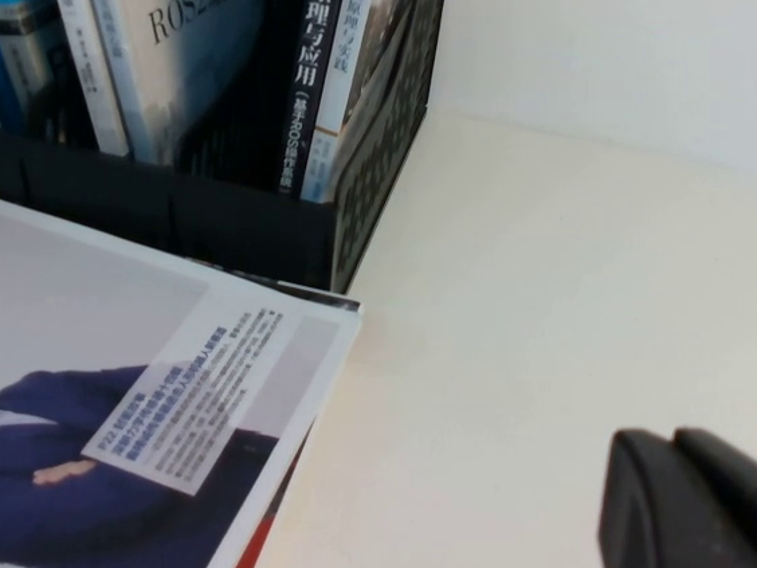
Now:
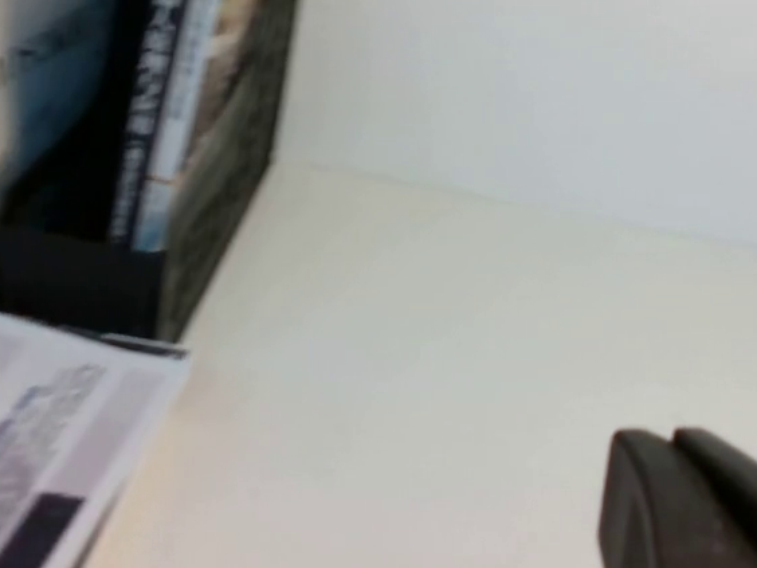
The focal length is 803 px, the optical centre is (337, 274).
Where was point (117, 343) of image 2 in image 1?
[292, 291]
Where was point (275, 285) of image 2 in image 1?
[437, 239]
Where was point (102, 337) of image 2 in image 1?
[278, 285]
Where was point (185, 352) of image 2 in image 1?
[356, 303]
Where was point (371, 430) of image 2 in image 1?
[535, 393]
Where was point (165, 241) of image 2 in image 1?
[332, 192]
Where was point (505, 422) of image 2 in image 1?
[682, 395]
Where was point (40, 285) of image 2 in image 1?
[216, 232]
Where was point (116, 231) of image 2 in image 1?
[285, 181]
